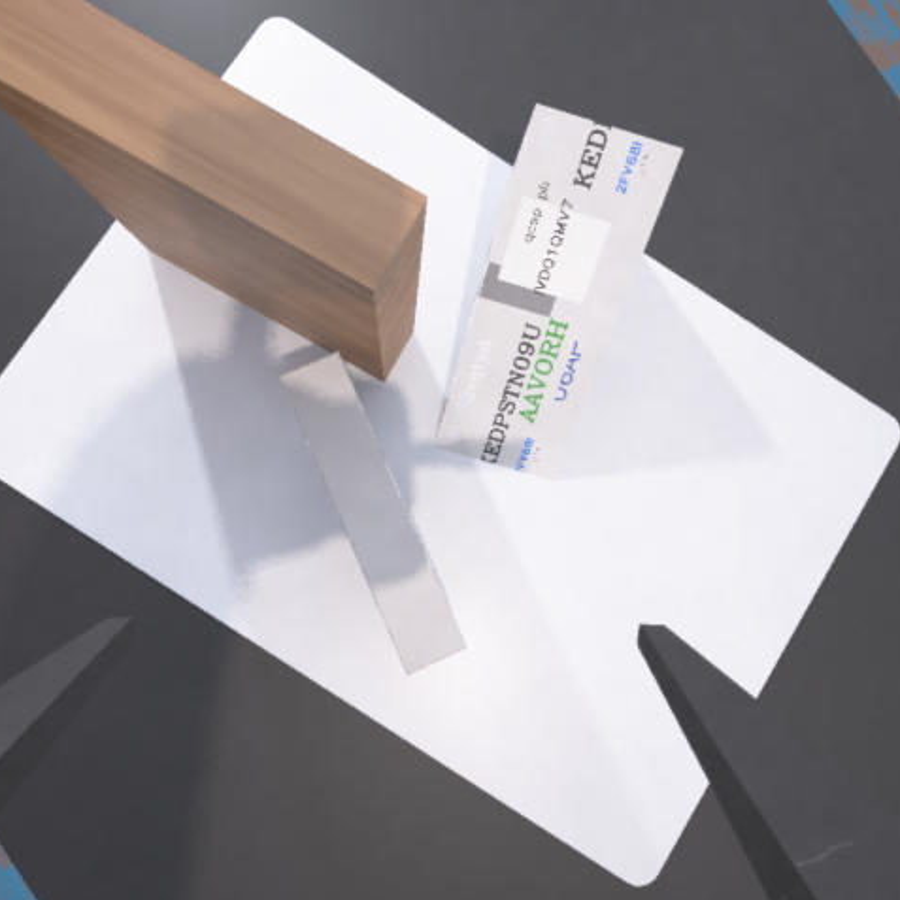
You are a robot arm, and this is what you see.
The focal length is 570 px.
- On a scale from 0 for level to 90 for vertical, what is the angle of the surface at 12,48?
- 0 deg
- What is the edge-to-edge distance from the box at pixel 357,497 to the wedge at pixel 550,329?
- 23 millimetres
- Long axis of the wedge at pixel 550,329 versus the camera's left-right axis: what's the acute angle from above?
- 75 deg
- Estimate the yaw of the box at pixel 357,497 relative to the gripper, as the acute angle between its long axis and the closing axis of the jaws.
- 66 deg
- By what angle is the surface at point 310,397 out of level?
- 0 deg
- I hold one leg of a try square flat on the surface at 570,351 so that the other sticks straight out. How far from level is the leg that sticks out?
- 65 deg
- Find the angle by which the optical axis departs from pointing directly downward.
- 7 deg
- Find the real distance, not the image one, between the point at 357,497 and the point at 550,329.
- 107 millimetres
